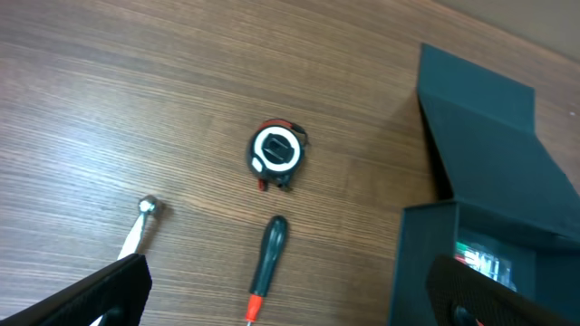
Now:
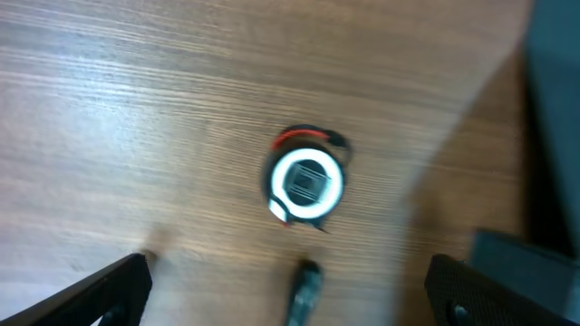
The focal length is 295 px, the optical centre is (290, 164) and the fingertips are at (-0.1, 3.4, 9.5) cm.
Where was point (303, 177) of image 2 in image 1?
[275, 143]
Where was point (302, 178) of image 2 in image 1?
[274, 144]
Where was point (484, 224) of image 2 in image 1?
[407, 206]
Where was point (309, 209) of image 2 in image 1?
[279, 166]
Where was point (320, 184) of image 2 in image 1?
[286, 151]
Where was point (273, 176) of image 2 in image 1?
[255, 141]
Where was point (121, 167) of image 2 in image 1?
[150, 139]
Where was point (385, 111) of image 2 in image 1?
[331, 121]
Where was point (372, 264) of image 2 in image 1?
[326, 229]
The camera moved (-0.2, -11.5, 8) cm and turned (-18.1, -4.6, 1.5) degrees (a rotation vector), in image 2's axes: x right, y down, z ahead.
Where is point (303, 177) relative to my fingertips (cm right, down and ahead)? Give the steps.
Same point in image 1: (275, 143)
Lens distortion: small
With the camera's turn undone = (275, 143) rotated by (18.1, 4.6, -1.5) degrees = (297, 44)
Shift in y = 44 - 177 = -133 px
Pixels from centre = 44 - 164 = -120 px
Depth = (focal length · move down - pixels from centre · move ahead) / shift = (295 · (-11.5) - (-120) · 8) / (-133) = (-3392.5 - (-960)) / (-133) = -2432.5 / (-133) = 18.3 cm
Right of the camera = (x - centre x) · depth / focal length = (303 - 290) · 18.3 / 295 = 0.8 cm
Down from the camera = (y - centre y) · depth / focal length = (177 - 164) · 18.3 / 295 = 0.8 cm
Offset = (right, down, depth) - fingertips = (0.8, 0.8, 18.3) - (-0.1, 3.4, 9.5) = (0.9, -2.6, 8.8) cm
Between the fingers? no
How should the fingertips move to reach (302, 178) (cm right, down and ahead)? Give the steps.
Same point in image 1: (274, 144)
Lens distortion: small
With the camera's turn undone = (274, 144) rotated by (18.1, 4.6, -1.5) degrees = (296, 45)
Shift in y = 45 - 178 = -133 px
Pixels from centre = 45 - 164 = -119 px
Depth = (focal length · move down - pixels from centre · move ahead) / shift = (295 · (-11.5) - (-119) · 8) / (-133) = (-3392.5 - (-952)) / (-133) = -2440.5 / (-133) = 18.3 cm
Right of the camera = (x - centre x) · depth / focal length = (302 - 290) · 18.3 / 295 = 0.7 cm
Down from the camera = (y - centre y) · depth / focal length = (178 - 164) · 18.3 / 295 = 0.9 cm
Offset = (right, down, depth) - fingertips = (0.7, 0.9, 18.3) - (-0.1, 3.4, 9.5) = (0.8, -2.5, 8.8) cm
Between the fingers? no
